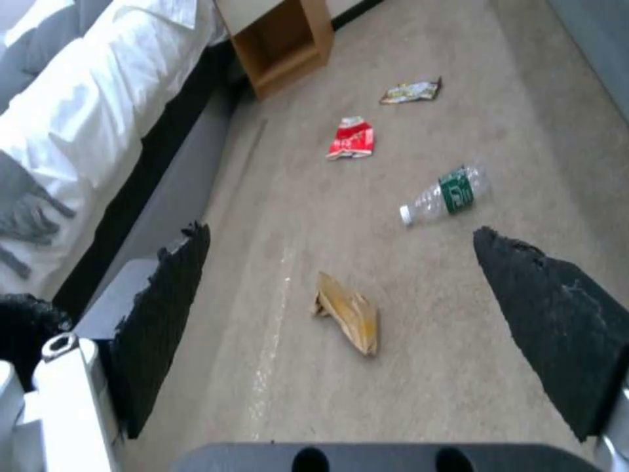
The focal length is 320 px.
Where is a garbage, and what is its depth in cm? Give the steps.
Location: (350, 309)
Edges: (317, 288), (377, 336)
Size in pixels = √((377 − 317)² + (336 − 288)²) = 77 px
Actual size ≈ 14.9 cm
Depth = focal length × actual size ÷ size in pixels = 320 × 14.9 ÷ 77 = 61.9 cm
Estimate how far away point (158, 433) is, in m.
0.742
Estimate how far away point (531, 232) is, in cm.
56.5
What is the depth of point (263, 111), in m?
1.574
